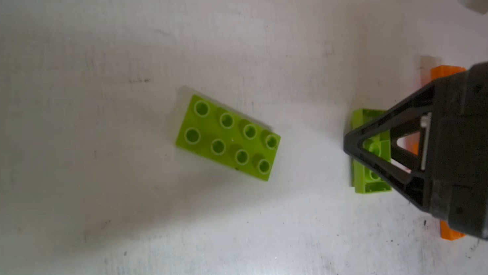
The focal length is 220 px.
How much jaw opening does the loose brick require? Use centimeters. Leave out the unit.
3.3
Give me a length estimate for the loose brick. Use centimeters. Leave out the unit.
6.3
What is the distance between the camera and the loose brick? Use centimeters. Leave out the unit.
13.9
